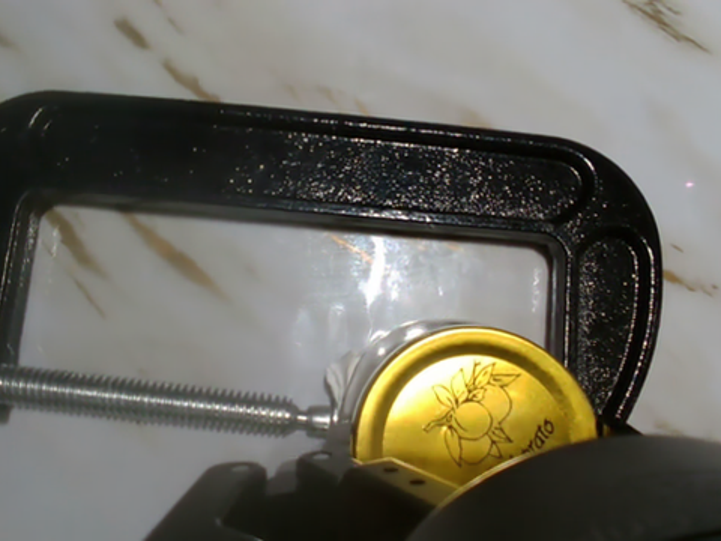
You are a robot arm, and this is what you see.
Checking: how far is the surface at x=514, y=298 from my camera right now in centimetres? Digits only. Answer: 29.1
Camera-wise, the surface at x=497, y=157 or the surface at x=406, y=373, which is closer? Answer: surface at x=406, y=373
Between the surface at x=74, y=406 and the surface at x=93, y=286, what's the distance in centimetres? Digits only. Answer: 5.1
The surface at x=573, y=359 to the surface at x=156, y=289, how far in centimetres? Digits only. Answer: 17.4
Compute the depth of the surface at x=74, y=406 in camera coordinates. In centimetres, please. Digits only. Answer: 26.7
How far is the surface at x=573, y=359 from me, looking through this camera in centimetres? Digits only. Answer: 27.4
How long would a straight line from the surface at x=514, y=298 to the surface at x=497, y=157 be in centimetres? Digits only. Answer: 6.0
